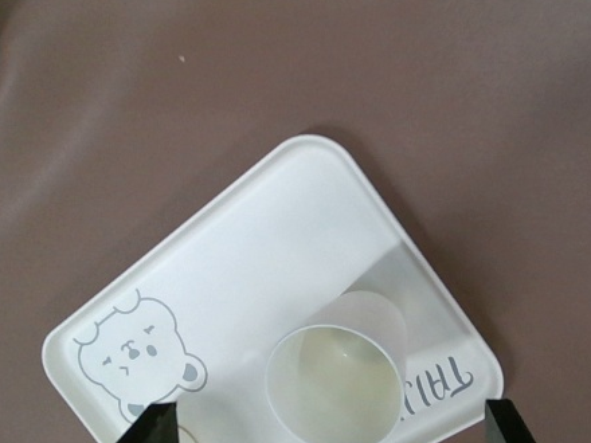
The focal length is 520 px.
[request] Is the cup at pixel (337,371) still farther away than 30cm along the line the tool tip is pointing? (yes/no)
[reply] no
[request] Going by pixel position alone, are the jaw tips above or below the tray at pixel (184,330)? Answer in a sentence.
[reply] The jaw tips appear below the tray at pixel (184,330) in the camera image.
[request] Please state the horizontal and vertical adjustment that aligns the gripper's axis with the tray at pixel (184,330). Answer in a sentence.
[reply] Move 12.2cm to the left and 4.9cm down.
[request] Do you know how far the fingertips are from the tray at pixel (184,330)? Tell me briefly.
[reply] approx 25.7cm
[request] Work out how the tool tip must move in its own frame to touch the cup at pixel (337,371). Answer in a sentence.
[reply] You'd move 0.6cm to the left, 5.8cm down and 16.7cm forward.
